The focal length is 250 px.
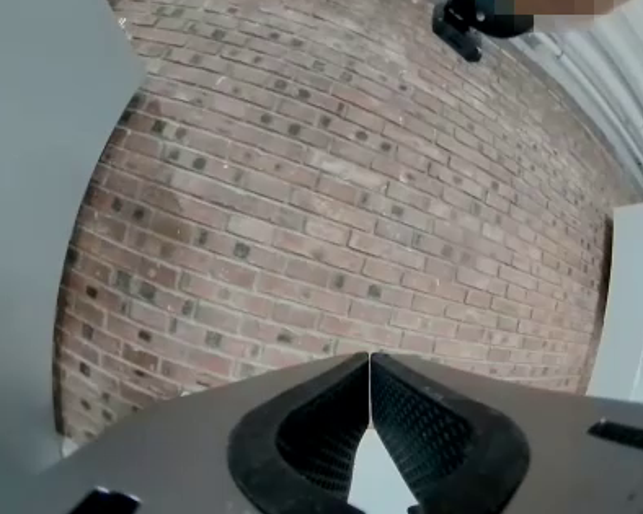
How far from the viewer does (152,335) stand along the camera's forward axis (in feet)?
1.877

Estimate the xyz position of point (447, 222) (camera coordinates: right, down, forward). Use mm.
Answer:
(381, -101, 676)

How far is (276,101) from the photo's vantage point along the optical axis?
60.5 cm

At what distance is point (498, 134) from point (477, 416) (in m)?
1.031

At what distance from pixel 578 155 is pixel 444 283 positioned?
1.136 m

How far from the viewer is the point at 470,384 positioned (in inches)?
2.91

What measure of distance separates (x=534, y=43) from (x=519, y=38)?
8.9 cm

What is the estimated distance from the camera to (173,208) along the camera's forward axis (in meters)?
0.577

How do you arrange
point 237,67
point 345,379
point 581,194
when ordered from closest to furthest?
point 345,379 < point 237,67 < point 581,194

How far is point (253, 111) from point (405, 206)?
1.627 feet

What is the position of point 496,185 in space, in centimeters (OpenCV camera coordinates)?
(61.1, -24.8, 70.4)

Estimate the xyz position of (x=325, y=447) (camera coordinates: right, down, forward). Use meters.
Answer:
(-0.001, 0.070, 0.079)

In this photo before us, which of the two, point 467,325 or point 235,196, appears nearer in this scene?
point 235,196

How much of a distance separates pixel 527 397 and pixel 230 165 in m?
0.673

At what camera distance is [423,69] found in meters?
0.665

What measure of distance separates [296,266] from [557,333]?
1.127m

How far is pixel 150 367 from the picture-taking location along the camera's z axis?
570 mm

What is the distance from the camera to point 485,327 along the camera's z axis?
0.699 metres

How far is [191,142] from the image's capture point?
57.8 cm

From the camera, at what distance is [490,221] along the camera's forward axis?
69.9cm

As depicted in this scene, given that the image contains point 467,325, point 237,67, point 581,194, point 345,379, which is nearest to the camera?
point 345,379
